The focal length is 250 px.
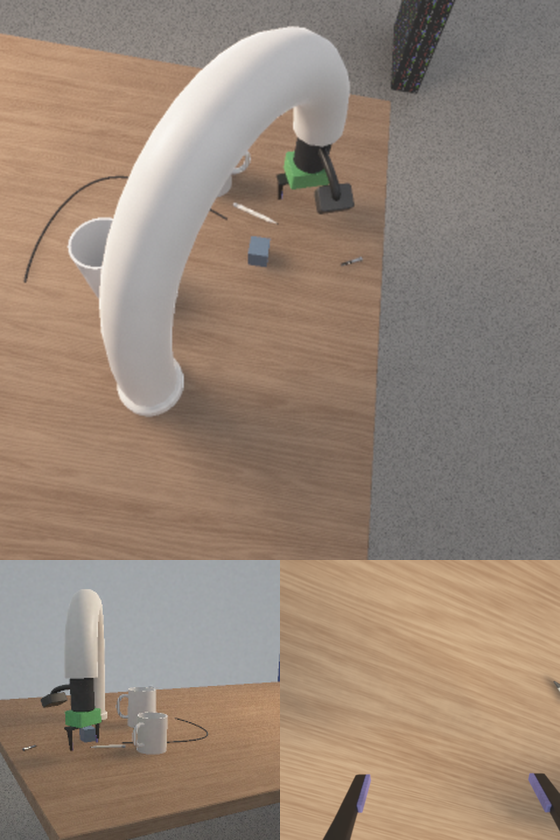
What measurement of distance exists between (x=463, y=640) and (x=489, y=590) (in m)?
0.023

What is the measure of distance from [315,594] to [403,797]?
0.127m

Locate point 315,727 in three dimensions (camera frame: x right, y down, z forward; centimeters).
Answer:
(-5.8, 1.5, 13.6)

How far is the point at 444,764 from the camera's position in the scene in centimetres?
14.8

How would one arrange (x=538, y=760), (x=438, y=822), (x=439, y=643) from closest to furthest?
(x=439, y=643) < (x=538, y=760) < (x=438, y=822)

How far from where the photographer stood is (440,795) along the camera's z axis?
0.161 m

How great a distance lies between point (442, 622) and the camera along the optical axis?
0.110 m

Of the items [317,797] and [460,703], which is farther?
[317,797]

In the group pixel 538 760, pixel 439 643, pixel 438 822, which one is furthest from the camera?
pixel 438 822

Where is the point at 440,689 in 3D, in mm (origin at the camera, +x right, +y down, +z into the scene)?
(10, -5, 125)

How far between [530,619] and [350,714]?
0.099 m

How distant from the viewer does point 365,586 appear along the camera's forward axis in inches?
4.07

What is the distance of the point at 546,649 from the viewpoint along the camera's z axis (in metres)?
0.116

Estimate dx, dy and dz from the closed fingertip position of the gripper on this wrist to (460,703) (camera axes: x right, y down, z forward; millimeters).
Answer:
(7, -35, 11)

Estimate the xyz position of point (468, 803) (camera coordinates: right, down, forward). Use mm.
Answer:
(32, 69, 164)

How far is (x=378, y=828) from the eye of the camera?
176 millimetres

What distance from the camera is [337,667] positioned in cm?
12.0

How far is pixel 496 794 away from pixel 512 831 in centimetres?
4.2

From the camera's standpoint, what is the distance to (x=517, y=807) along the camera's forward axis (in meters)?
0.166

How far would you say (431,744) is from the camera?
0.142m

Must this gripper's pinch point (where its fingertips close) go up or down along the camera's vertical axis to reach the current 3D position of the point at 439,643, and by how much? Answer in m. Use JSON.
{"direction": "up", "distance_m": 0.063}

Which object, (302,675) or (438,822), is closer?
(302,675)

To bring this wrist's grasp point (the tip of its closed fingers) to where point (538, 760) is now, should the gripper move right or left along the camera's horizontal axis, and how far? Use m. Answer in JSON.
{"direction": "right", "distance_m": 0.057}

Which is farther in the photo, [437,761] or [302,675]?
[437,761]

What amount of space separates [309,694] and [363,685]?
1.13 inches

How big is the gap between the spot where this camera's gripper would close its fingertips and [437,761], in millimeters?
29

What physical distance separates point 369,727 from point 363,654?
1.64 inches
